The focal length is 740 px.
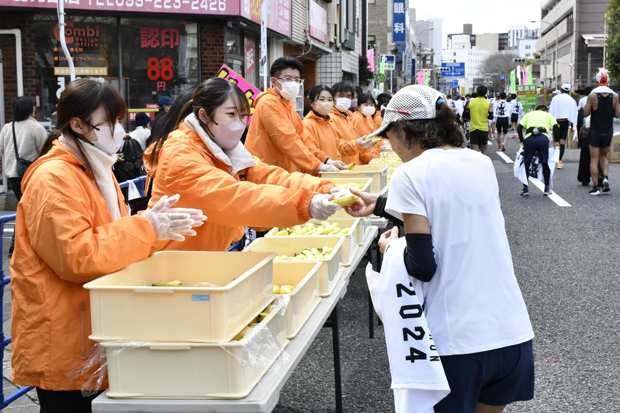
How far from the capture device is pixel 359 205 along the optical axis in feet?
12.7

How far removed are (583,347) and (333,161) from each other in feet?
10.7

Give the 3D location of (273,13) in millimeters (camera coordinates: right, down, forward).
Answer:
(-923, -4927, 18800)

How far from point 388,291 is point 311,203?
73 cm

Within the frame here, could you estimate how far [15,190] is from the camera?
996 centimetres

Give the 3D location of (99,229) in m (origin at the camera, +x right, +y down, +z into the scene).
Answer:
(-0.80, 0.09, 2.79)

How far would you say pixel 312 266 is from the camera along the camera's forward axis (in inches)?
156

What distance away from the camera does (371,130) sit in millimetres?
13454

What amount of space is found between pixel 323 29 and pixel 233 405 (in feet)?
79.8

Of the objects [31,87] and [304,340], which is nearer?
[304,340]

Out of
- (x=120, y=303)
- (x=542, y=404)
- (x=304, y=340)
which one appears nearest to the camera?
(x=120, y=303)

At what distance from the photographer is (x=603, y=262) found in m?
8.92

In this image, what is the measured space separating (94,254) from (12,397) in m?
2.04

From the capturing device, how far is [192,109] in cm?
377

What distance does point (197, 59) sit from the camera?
620 inches

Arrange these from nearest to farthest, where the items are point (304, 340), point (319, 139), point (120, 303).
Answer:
point (120, 303), point (304, 340), point (319, 139)

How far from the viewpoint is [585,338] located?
6181 millimetres

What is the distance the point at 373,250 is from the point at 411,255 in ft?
22.9

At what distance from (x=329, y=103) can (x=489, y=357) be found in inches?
266

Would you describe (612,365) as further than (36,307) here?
Yes

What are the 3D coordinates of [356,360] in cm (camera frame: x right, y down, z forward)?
(37, 121, 579)

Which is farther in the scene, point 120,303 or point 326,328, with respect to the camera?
point 326,328

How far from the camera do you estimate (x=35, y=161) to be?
2.88 metres
